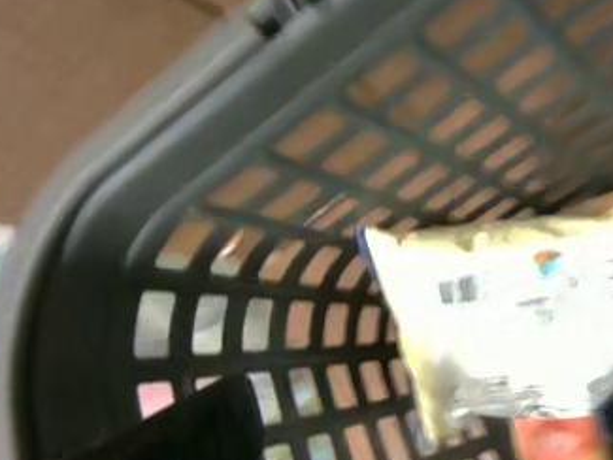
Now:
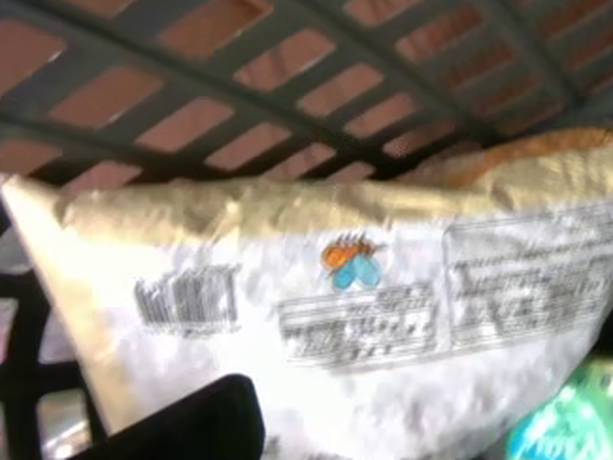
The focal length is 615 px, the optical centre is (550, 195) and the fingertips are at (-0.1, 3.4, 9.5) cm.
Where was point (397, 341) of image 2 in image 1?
[575, 308]
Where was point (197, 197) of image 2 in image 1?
[462, 231]
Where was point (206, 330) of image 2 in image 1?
[474, 305]
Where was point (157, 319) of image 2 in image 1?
[449, 301]
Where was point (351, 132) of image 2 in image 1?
[529, 189]
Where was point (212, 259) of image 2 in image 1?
[476, 264]
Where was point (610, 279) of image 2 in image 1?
out of view
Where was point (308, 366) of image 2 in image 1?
[526, 325]
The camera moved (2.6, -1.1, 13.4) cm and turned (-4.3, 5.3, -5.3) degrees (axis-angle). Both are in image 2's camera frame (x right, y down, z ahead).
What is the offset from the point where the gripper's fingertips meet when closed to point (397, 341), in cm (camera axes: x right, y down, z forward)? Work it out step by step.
In image 1: (575, 308)
Lens distortion: small
Corrected for the turn = (575, 308) rotated by (4.3, -5.3, 5.3) degrees = (510, 260)
Parallax in x = 510 - 397 = 113 px
Pixels from centre = 510 - 550 = -40 px
Depth = (focal length * move right - pixels from centre * move ahead) / parallax = (615 * 2.6 - (-40) * 13.4) / 113 = (1599 - (-536)) / 113 = 2135 / 113 = 18.9 cm
Right of the camera = (x - centre x) * depth / focal length = (397 - 550) * 18.9 / 615 = -4.7 cm
Down from the camera = (y - centre y) * depth / focal length = (341 - 195) * 18.9 / 615 = 4.5 cm
From the fingertips = (right, down, depth) - fingertips = (-4.7, 4.5, 18.9) - (-0.1, 3.4, 9.5) = (-4.6, 1.1, 9.4) cm
Between the fingers? no
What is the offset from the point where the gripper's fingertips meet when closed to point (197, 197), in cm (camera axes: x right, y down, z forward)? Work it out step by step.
In image 1: (462, 231)
Lens distortion: small
Corrected for the turn = (462, 231) rotated by (4.3, -5.3, 5.3) degrees = (402, 174)
Parallax in x = 402 - 197 = 205 px
Pixels from centre = 402 - 550 = -148 px
Depth = (focal length * move right - pixels from centre * move ahead) / parallax = (615 * 2.6 - (-148) * 13.4) / 205 = (1599 - (-1983.2)) / 205 = 3582.2 / 205 = 17.5 cm
Right of the camera: about -10.2 cm
Down from the camera: about 0.0 cm
From the fingertips = (right, down, depth) - fingertips = (-10.2, 0.0, 17.5) - (-0.1, 3.4, 9.5) = (-10.1, -3.4, 8.0) cm
Between the fingers? no
